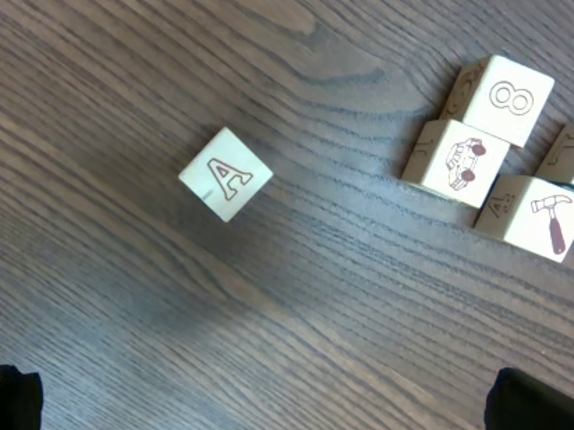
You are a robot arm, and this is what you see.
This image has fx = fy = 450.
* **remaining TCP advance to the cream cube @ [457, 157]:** 4.6 inches
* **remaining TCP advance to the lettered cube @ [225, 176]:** 4.5 inches
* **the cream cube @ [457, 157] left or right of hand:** right
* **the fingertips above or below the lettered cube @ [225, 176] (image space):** below
